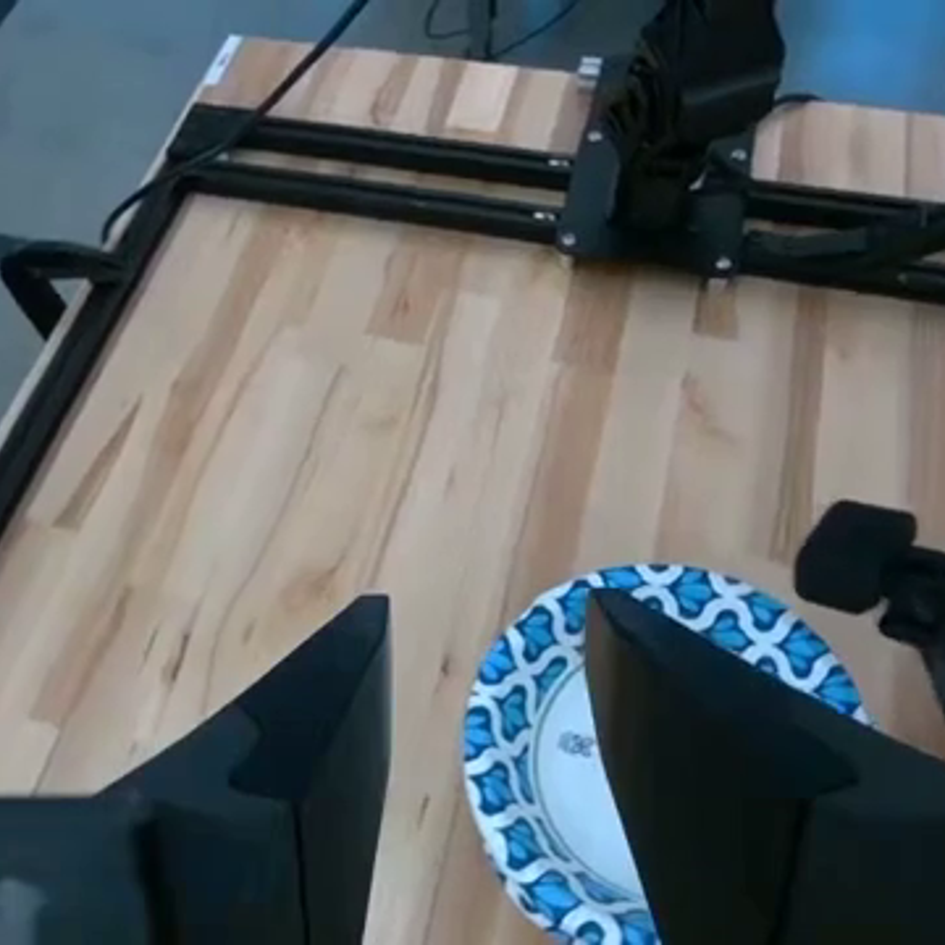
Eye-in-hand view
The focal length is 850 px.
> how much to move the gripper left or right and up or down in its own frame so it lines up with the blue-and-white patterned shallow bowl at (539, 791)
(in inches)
right 2.2, down 9.1
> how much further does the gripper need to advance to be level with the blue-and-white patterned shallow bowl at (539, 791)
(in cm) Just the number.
24.4
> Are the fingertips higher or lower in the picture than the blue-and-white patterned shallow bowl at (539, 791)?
higher
